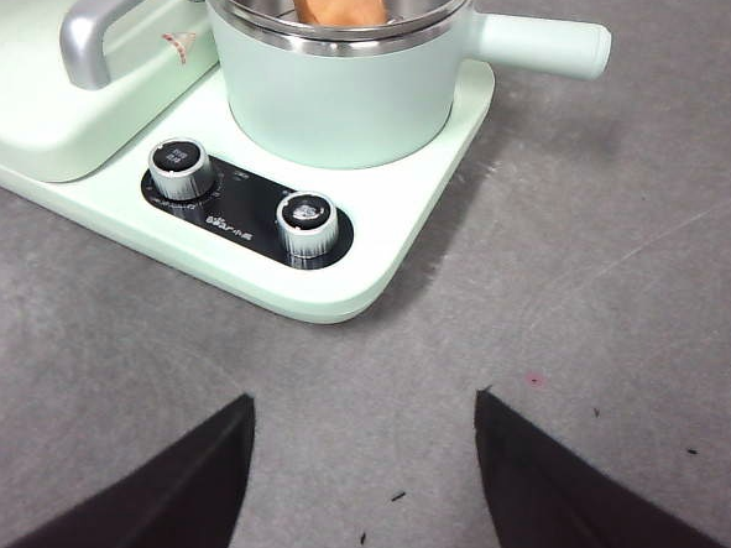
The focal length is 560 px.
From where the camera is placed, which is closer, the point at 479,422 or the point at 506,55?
the point at 479,422

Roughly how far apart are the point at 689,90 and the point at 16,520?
0.583 m

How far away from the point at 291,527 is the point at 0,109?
28.4 cm

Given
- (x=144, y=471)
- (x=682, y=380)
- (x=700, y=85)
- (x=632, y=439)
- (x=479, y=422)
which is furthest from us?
(x=700, y=85)

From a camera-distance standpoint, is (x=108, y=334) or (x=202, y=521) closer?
(x=202, y=521)

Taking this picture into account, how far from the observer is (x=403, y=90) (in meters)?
0.312

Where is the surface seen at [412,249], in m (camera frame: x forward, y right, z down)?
(0.385, 0.033, -0.017)

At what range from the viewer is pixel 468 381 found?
329mm

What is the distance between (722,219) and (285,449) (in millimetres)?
349

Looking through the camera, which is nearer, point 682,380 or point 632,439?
point 632,439

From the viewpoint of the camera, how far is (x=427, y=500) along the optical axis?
0.951 feet

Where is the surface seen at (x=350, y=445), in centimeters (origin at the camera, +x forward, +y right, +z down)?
(30.5, -0.8, 9.4)

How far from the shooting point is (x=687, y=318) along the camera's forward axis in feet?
1.177

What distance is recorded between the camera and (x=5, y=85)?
33.1cm

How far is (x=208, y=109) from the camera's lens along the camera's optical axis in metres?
0.376

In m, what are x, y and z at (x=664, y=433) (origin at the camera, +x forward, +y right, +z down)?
(0.315, 0.168, 0.090)

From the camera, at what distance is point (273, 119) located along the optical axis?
1.085 feet

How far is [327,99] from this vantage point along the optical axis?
1.006ft

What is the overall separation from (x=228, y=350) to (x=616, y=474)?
22.9cm

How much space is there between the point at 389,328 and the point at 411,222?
0.069 meters

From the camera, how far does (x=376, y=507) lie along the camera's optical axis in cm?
28.7

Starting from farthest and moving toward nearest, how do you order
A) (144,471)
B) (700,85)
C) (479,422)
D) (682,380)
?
(700,85) > (682,380) > (479,422) > (144,471)

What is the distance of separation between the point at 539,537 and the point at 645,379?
284mm
